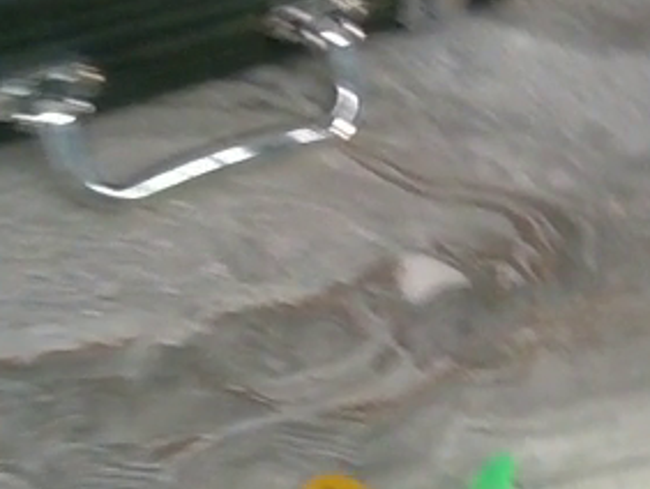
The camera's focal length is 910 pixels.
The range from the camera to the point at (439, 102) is 13.2 in.
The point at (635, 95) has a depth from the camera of 13.6 in.
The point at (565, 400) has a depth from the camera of 10.3 in.
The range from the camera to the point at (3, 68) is 10.7 in.
